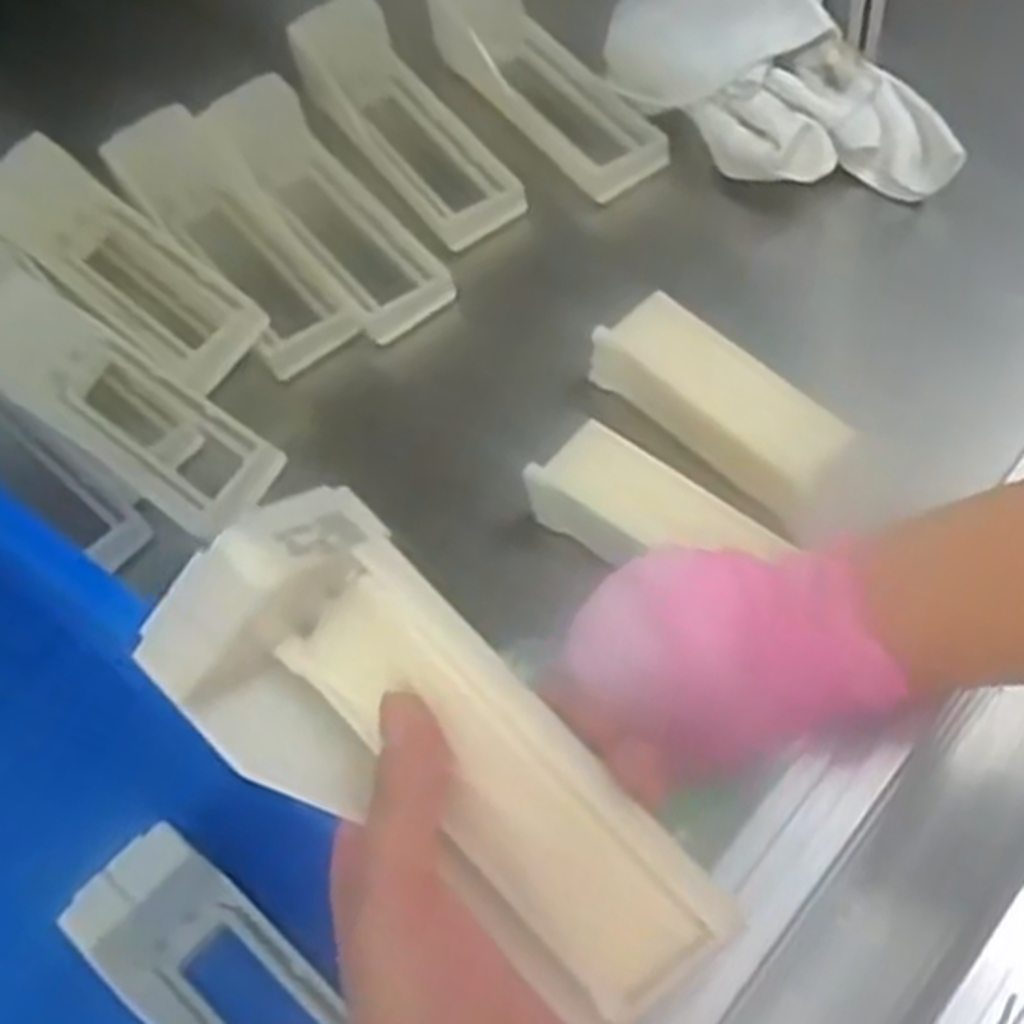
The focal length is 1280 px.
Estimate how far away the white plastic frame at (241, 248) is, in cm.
66.8
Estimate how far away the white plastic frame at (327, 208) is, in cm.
67.7
